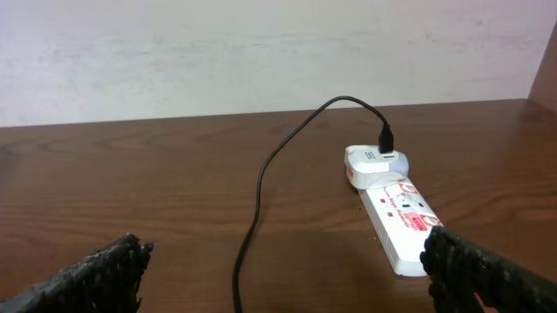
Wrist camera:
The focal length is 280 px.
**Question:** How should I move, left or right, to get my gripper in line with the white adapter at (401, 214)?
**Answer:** right

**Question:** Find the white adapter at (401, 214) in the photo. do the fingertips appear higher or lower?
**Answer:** lower

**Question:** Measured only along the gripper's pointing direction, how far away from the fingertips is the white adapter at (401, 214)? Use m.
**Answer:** 0.174

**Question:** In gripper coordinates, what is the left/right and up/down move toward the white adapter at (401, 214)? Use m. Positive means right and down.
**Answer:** (0.132, 0.109)

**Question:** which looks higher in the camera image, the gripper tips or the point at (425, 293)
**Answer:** the gripper tips

